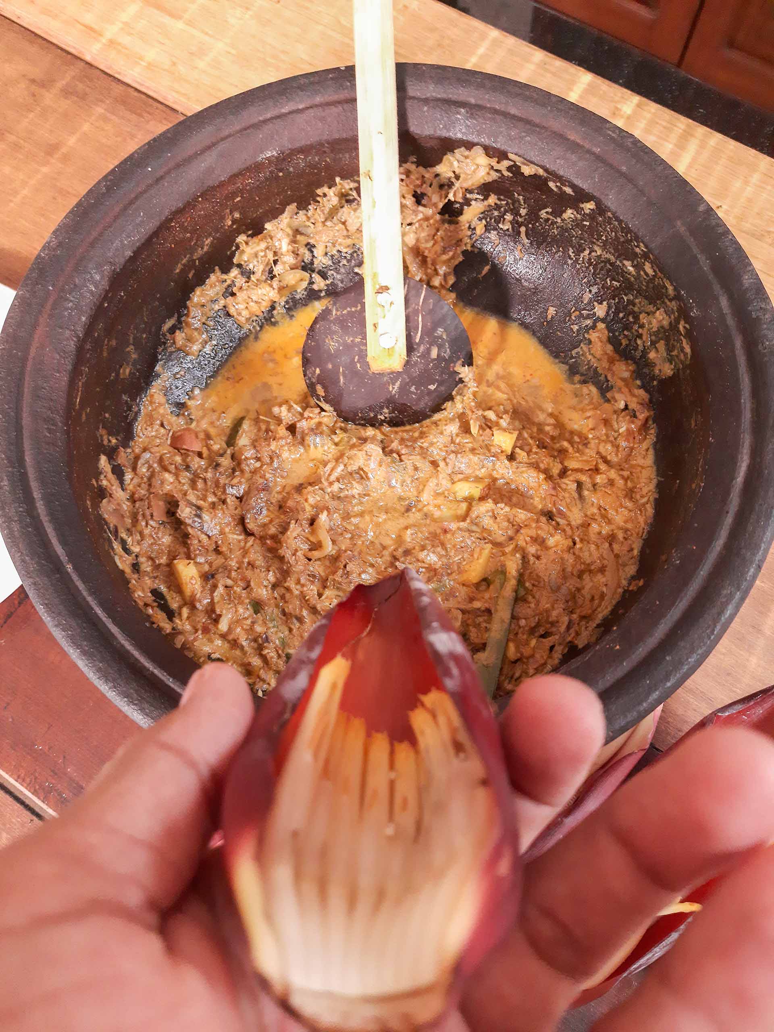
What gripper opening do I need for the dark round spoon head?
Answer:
6.3 cm
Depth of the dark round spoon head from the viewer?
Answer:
39.0 cm
